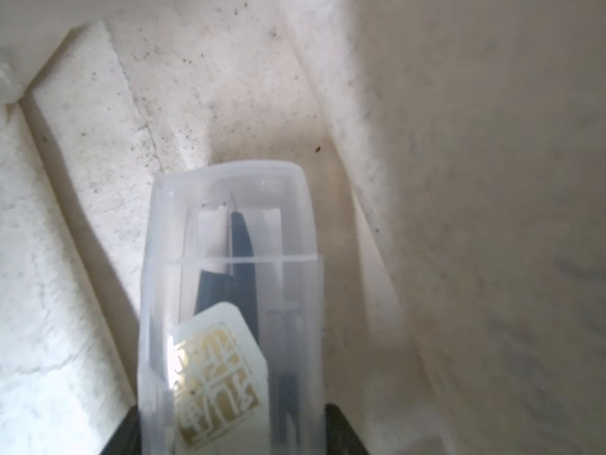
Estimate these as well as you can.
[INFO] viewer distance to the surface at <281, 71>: 11.7 cm
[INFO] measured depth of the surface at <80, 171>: 10.1 cm
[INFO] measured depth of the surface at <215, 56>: 11.1 cm
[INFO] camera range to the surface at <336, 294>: 12.5 cm
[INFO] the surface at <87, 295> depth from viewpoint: 10.1 cm
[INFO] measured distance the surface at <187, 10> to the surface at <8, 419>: 13.6 cm
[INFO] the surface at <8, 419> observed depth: 8.9 cm
